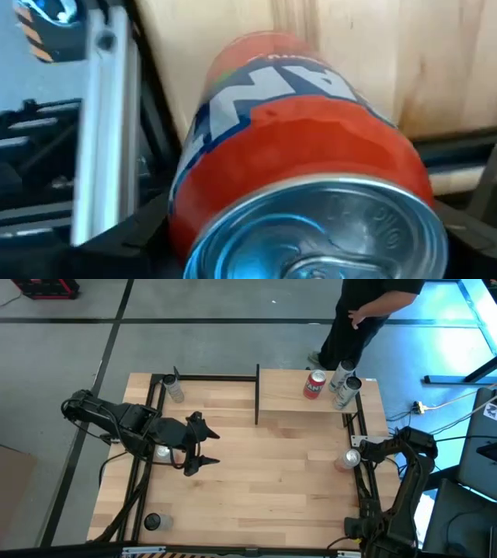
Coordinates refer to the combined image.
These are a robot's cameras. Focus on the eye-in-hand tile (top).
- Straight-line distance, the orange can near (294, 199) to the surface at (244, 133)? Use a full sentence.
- Measured point to point, the orange can near (294, 199) and the surface at (244, 133) are 0.017 m apart.
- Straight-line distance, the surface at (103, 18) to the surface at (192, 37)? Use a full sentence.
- Measured point to point, the surface at (103, 18) and the surface at (192, 37) are 0.049 m apart.
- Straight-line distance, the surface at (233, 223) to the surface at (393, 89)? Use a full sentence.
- Measured point to point, the surface at (233, 223) and the surface at (393, 89) are 0.166 m apart.
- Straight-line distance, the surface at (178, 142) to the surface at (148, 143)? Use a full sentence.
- Measured point to point, the surface at (178, 142) and the surface at (148, 143) are 0.020 m apart.
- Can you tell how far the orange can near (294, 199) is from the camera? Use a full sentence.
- In this image, the depth of the orange can near (294, 199) is roughly 0.057 m.
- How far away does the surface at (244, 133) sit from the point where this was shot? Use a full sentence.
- The distance between the camera and the surface at (244, 133) comes out to 0.064 m.
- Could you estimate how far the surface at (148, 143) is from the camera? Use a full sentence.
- Along the camera's viewing axis, the surface at (148, 143) is 0.198 m out.
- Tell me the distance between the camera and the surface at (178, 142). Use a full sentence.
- From the lens, the surface at (178, 142) is about 0.208 m away.
